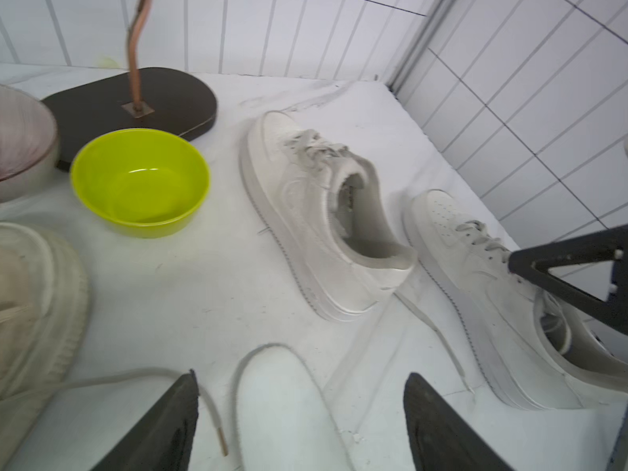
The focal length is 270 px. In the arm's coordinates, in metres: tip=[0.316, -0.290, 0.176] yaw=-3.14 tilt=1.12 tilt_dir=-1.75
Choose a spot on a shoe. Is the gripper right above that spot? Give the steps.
Shoe: at (547, 366)
Where the gripper would land: (226, 413)
Error right in the image ≈ 0.293 m
Error up in the image ≈ 0.037 m
Image right, in the arm's axes = (cos(yaw), sin(yaw)) = (cos(-3.14), sin(-3.14)) = (-1.000, -0.002)
Image up, in the arm's axes = (-sin(yaw), cos(yaw)) = (0.002, -1.000)
Move = error right × image right + error up × image up = 0.293 × (-1.000, -0.002) + 0.037 × (0.002, -1.000) = (-0.293, -0.038) m
Goal = tip + move = (0.316, -0.290) + (-0.293, -0.038) = (0.023, -0.328) m
Length of the move = √((-0.293)² + (-0.038)²) = 0.295 m
Lined up (within 0.02 m)? 0.295 ≥ 0.02, so no
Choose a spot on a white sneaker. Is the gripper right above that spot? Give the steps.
White sneaker: at (312, 186)
Where the gripper would land: (226, 413)
Error right in the image ≈ 0.043 m
Error up in the image ≈ 0.165 m
Image right, in the arm's axes = (cos(yaw), sin(yaw)) = (cos(-3.14), sin(-3.14)) = (-1.000, -0.002)
Image up, in the arm's axes = (-sin(yaw), cos(yaw)) = (0.002, -1.000)
Move = error right × image right + error up × image up = 0.043 × (-1.000, -0.002) + 0.165 × (0.002, -1.000) = (-0.043, -0.165) m
Goal = tip + move = (0.316, -0.290) + (-0.043, -0.165) = (0.273, -0.455) m
Length of the move = √((-0.043)² + (-0.165)²) = 0.171 m
Lined up (within 0.02 m)? 0.171 ≥ 0.02, so no
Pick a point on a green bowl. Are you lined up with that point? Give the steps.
Green bowl: at (140, 174)
Where the gripper would land: (226, 413)
Error right in the image ≈ -0.121 m
Error up in the image ≈ 0.198 m
Image right, in the arm's axes = (cos(yaw), sin(yaw)) = (cos(-3.14), sin(-3.14)) = (-1.000, -0.002)
Image up, in the arm's axes = (-sin(yaw), cos(yaw)) = (0.002, -1.000)
Move = error right × image right + error up × image up = -0.121 × (-1.000, -0.002) + 0.198 × (0.002, -1.000) = (0.121, -0.198) m
Goal = tip + move = (0.316, -0.290) + (0.121, -0.198) = (0.437, -0.488) m
Length of the move = √(0.121² + (-0.198)²) = 0.232 m
Lined up (within 0.02 m)? 0.232 ≥ 0.02, so no
